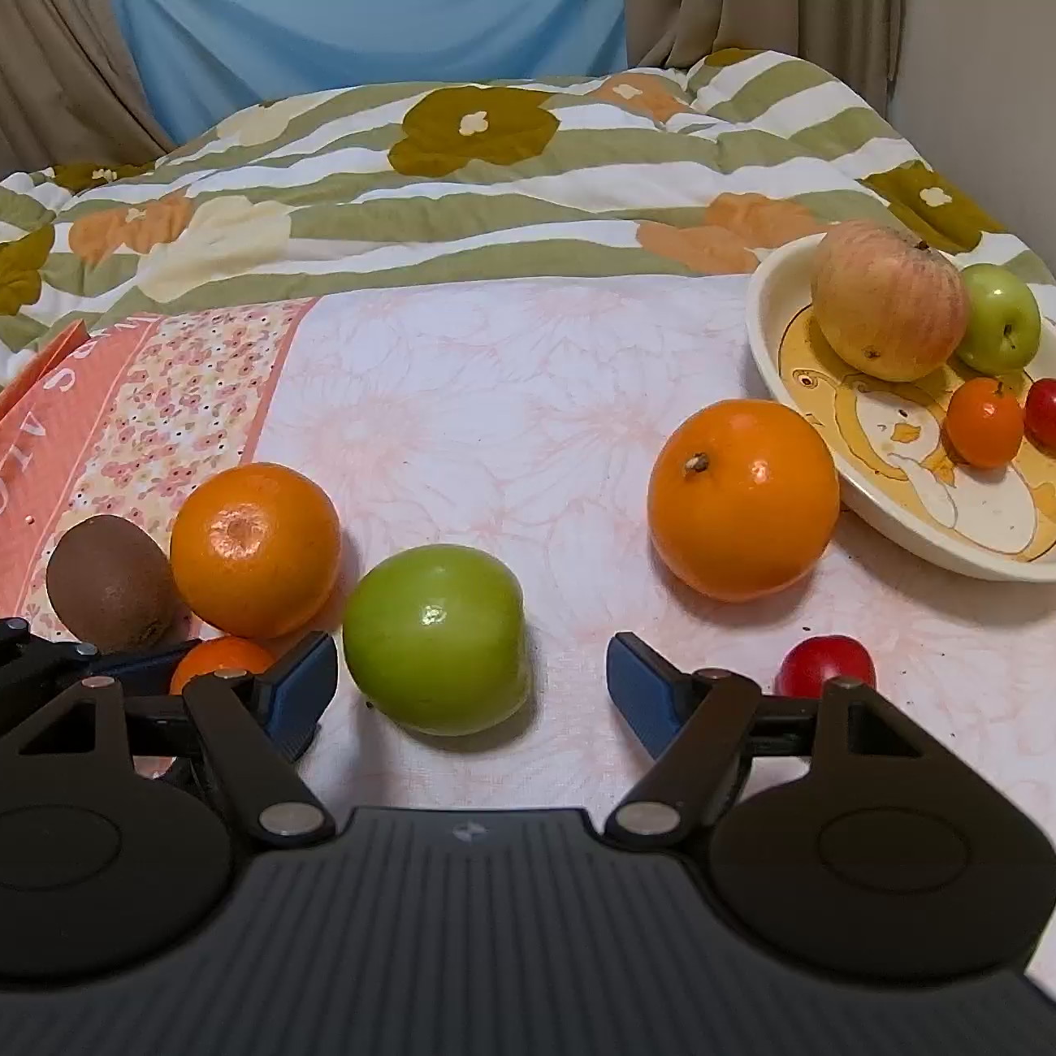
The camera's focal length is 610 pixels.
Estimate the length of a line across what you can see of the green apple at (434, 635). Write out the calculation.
Real span ≈ 5.2 cm
Opposite edges: (424, 545), (447, 737)
Span in pixels = √((447 - 424)² + (737 - 545)²) = 193 px
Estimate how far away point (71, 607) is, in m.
0.187
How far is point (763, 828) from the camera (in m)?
0.051
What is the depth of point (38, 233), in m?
0.772
